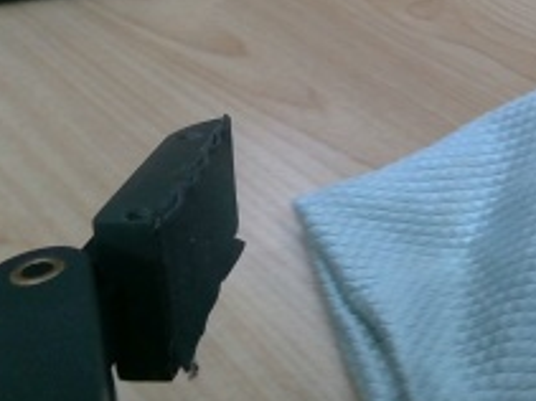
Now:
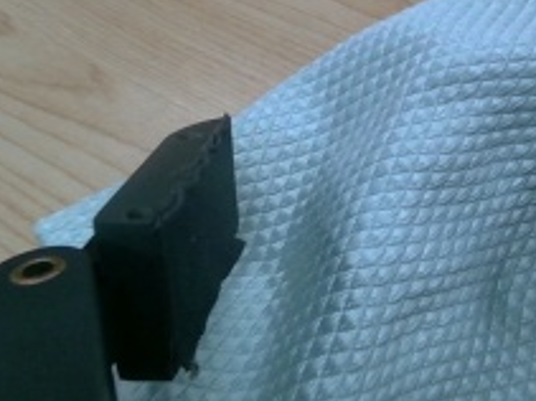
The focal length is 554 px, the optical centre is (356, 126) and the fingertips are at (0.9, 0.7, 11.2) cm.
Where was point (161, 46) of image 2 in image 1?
[361, 80]
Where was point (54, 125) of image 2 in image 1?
[282, 130]
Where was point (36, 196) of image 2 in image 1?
[273, 182]
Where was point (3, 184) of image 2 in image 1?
[247, 169]
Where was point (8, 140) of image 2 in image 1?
[248, 137]
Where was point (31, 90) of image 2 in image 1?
[263, 100]
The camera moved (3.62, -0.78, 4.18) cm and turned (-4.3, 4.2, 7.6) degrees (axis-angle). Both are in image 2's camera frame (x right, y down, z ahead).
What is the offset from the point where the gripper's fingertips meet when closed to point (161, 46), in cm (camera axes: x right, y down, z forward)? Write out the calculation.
Match in image 1: (361, 80)
Lens distortion: small
Corrected for the turn = (361, 80) rotated by (4.3, -4.2, -7.6) degrees = (311, 40)
Parallax in x = 311 - 161 = 150 px
Pixels from centre = 311 - 356 = -45 px
Depth = (focal length * move right - pixels from centre * move ahead) / parallax = (554 * 3.62 - (-45) * 4.18) / 150 = (2005.48 - (-188.1)) / 150 = 2193.58 / 150 = 14.6 cm
Right of the camera = (x - centre x) * depth / focal length = (161 - 356) * 14.6 / 554 = -5.1 cm
Down from the camera = (y - centre y) * depth / focal length = (46 - 126) * 14.6 / 554 = -2.1 cm
Offset = (right, down, depth) - fingertips = (-5.1, -2.1, 14.6) - (0.9, 0.7, 11.2) = (-6.0, -2.8, 3.4) cm
Would closing now pinch that exact spot? no
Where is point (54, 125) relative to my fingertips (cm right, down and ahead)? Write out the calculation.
Match in image 1: (282, 130)
Lens distortion: small
Corrected for the turn = (282, 130) rotated by (4.3, -4.2, -7.6) degrees = (239, 101)
Parallax in x = 239 - 54 = 185 px
Pixels from centre = 239 - 356 = -117 px
Depth = (focal length * move right - pixels from centre * move ahead) / parallax = (554 * 3.62 - (-117) * 4.18) / 185 = (2005.48 - (-489.06)) / 185 = 2494.54 / 185 = 13.5 cm
Right of the camera = (x - centre x) * depth / focal length = (54 - 356) * 13.5 / 554 = -7.4 cm
Down from the camera = (y - centre y) * depth / focal length = (125 - 126) * 13.5 / 554 = 0.0 cm
Offset = (right, down, depth) - fingertips = (-7.4, 0.0, 13.5) - (0.9, 0.7, 11.2) = (-8.3, -0.7, 2.3) cm
Would closing now pinch that exact spot? no
